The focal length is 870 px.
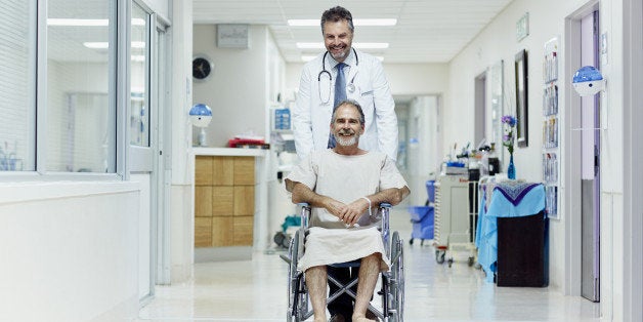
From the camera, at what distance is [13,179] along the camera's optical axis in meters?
3.29

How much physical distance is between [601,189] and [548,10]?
215cm

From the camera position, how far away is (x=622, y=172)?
190 inches

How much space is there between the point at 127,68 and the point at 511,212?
3.13 metres

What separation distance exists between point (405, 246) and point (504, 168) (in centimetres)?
227

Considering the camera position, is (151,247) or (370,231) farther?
(151,247)

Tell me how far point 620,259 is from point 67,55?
3150 millimetres

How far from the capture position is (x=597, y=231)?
5.91 m

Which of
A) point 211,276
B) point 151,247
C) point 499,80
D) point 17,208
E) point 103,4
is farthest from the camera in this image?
point 499,80

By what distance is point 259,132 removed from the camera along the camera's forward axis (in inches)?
395

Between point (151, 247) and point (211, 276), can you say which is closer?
point (151, 247)

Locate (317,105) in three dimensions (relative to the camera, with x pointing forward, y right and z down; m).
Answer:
(4.06, -0.02, -0.26)

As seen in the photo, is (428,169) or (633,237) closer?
(633,237)

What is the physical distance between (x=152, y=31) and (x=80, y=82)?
1.74m

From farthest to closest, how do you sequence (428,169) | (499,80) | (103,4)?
(428,169), (499,80), (103,4)

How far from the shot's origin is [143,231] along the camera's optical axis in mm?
5641

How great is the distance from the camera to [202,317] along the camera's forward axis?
5.04 metres

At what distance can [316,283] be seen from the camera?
138 inches

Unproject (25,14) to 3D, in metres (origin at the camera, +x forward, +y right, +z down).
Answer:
(3.47, -1.19, -0.58)

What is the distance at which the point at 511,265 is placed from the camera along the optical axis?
21.6ft

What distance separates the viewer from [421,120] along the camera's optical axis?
719 inches

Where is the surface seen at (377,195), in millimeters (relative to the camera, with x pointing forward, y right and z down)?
(3715, 239, 147)

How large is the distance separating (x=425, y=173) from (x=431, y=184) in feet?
26.4
